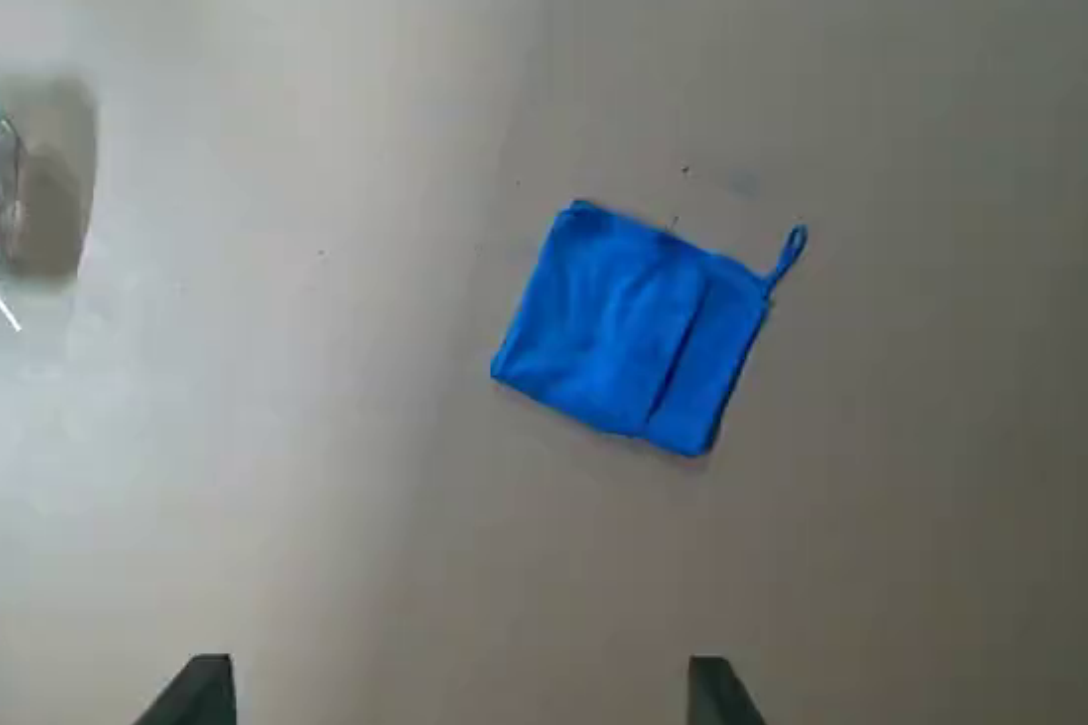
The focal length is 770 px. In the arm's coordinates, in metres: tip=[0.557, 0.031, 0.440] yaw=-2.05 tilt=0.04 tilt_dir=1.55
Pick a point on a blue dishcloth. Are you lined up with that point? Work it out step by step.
Blue dishcloth: pixel (636, 322)
Going straight down, the gripper lands at: (517, 391)
Offset right in the picture ≈ 0.088 m
Offset up in the picture ≈ 0.052 m
Picture right, in the arm's axes = (cos(yaw), sin(yaw)) = (cos(-2.05), sin(-2.05)) = (-0.461, -0.887)
Picture up, in the arm's axes = (-sin(yaw), cos(yaw)) = (0.887, -0.461)
Move = offset right × picture right + offset up × picture up = 0.088 × (-0.461, -0.887) + 0.052 × (0.887, -0.461) = (0.006, -0.102) m
Goal = tip + move = (0.557, 0.031) + (0.006, -0.102) = (0.563, -0.071) m
Length of the move = √(0.006² + (-0.102)²) = 0.102 m
Lined up (within 0.02 m)? 0.102 ≥ 0.02, so no
